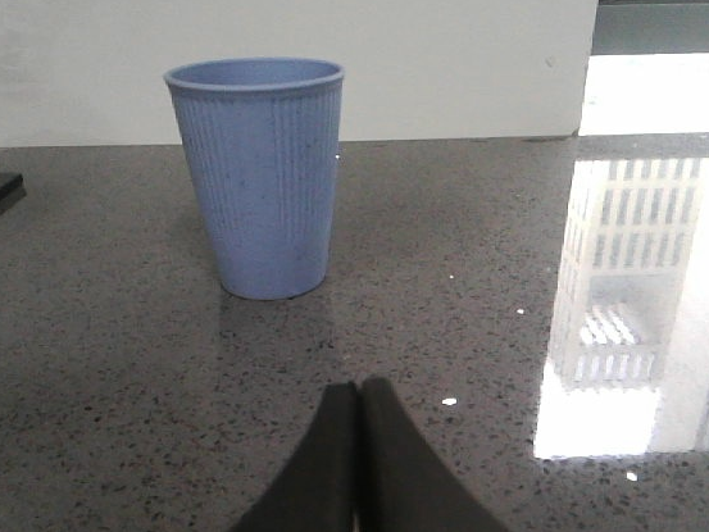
**Of pixel (708, 523) and pixel (319, 167), which one is farther from the camera? Answer in a sentence.**
Looking at pixel (319, 167) and pixel (708, 523), the one further back is pixel (319, 167).

**Depth to pixel (35, 240), please. Roughly is fine. Answer in a sentence.**
From the lens, pixel (35, 240) is about 15 in away.

**What's the camera's distance to pixel (505, 137)? Roughly is fine. Answer in a sentence.**
The camera sees pixel (505, 137) at a depth of 23 in.

**camera to pixel (366, 348) distance pls
Roughly is fine. Answer in a sentence.**
The camera is separated from pixel (366, 348) by 11 in.

